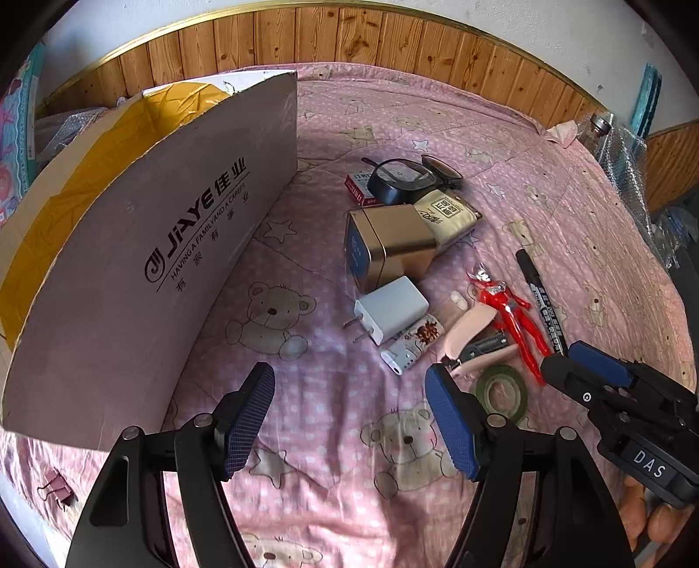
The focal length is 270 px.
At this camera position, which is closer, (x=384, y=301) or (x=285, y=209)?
(x=384, y=301)

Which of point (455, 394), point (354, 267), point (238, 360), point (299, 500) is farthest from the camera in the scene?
point (354, 267)

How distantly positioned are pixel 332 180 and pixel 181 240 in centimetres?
16.8

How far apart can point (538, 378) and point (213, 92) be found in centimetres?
38.0

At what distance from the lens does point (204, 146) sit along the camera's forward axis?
107mm

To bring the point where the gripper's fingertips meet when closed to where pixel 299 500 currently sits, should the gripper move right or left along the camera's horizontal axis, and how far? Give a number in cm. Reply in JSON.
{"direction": "left", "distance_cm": 2.6}

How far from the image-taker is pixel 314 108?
33.5 centimetres

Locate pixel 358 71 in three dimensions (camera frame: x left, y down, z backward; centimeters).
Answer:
(-2.1, -48.3, -42.9)

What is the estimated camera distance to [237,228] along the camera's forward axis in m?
0.17

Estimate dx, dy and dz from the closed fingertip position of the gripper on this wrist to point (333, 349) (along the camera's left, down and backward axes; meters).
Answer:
(0.009, -0.002, -0.031)

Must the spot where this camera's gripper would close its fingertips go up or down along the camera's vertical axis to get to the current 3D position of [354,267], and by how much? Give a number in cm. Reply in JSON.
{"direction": "up", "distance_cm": 5.4}

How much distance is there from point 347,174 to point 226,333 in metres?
0.19

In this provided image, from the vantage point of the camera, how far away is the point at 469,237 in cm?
22.5

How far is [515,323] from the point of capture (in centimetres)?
17.9

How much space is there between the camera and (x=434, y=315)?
0.593ft

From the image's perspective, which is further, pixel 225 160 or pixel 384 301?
pixel 384 301

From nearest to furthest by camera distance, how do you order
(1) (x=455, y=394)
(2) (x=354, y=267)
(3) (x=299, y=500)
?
1. (1) (x=455, y=394)
2. (3) (x=299, y=500)
3. (2) (x=354, y=267)

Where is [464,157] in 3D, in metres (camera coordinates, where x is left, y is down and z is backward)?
(-0.156, -0.187, -0.305)

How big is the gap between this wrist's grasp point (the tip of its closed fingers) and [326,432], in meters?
0.04

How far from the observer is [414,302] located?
0.17 meters

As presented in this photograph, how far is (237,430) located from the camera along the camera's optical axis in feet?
0.23

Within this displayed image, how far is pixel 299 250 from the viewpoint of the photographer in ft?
0.65

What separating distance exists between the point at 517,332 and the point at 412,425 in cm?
11.0

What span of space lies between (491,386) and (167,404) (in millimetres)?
211

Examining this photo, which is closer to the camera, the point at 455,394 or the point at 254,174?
the point at 455,394

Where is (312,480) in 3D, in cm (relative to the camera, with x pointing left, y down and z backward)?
(2.0, 10.0, -12.0)

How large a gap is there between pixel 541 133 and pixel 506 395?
67.9 centimetres
